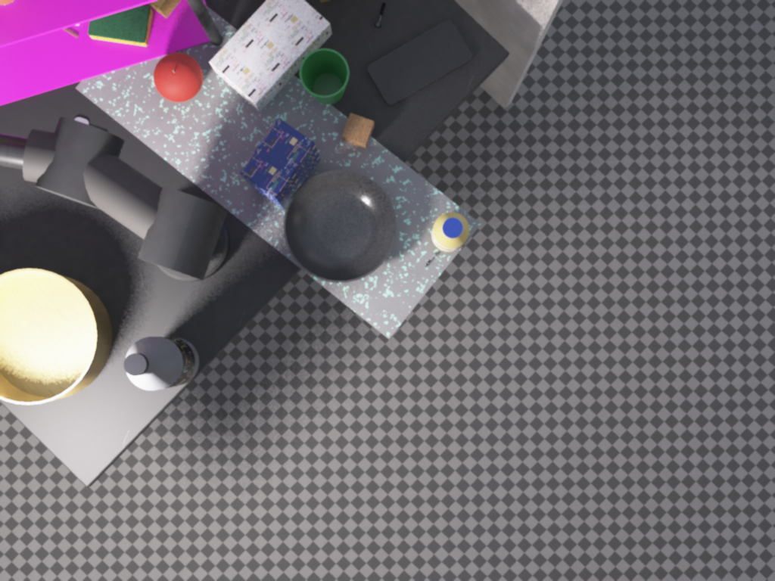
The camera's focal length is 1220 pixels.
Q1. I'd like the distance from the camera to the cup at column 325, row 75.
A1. 1.92 m

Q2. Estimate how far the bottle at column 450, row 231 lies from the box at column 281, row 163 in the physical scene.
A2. 0.27 m

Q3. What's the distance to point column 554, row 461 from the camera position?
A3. 2.60 m

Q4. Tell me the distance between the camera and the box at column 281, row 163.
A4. 1.76 m

